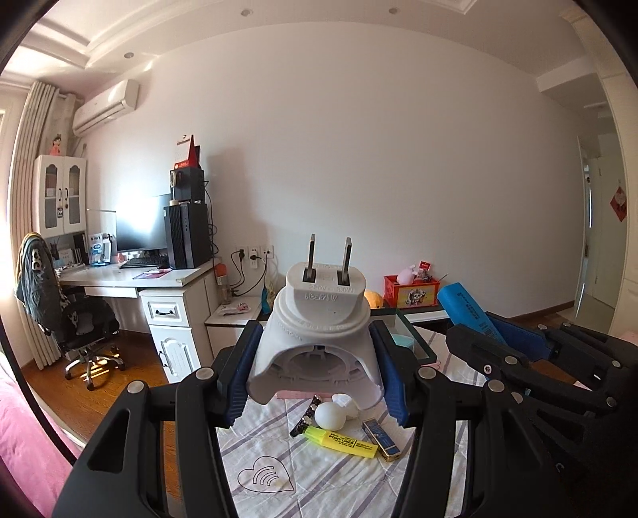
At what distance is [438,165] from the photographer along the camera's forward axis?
1476mm

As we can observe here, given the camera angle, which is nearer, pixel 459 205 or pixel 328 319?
pixel 328 319

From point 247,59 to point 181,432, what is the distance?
206.9 centimetres

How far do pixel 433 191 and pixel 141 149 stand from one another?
2221mm

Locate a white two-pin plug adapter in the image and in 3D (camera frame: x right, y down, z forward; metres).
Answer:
(319, 331), at (0.002, 0.023, 0.080)

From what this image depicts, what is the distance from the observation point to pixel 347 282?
87mm

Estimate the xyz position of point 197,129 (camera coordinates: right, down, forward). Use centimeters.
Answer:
(-82.9, -94.5, 142.4)

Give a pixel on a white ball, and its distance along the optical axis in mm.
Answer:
[329, 414], 293 mm

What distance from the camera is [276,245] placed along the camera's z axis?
5.159ft

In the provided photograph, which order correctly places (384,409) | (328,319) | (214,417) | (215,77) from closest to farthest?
(214,417)
(328,319)
(384,409)
(215,77)

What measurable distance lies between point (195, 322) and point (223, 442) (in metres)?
1.04

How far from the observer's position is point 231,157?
1.47 m

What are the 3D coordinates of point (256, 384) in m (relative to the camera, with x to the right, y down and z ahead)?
(-0.021, 0.046, 0.083)

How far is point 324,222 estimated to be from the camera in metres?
1.55

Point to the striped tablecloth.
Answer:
(319,474)

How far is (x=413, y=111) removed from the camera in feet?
4.61

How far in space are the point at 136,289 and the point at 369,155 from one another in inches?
63.73

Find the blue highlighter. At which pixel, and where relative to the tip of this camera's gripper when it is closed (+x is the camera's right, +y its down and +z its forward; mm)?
(468, 315), offset (90, -4, -12)

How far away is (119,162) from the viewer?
1.45 m

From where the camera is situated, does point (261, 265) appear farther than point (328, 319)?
Yes

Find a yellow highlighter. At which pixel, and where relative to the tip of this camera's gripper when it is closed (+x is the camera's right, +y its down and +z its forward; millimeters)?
[341,436], offset (38, 201, 138)

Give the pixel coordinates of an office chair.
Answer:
(75, 319)

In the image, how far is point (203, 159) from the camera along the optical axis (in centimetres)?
146.5
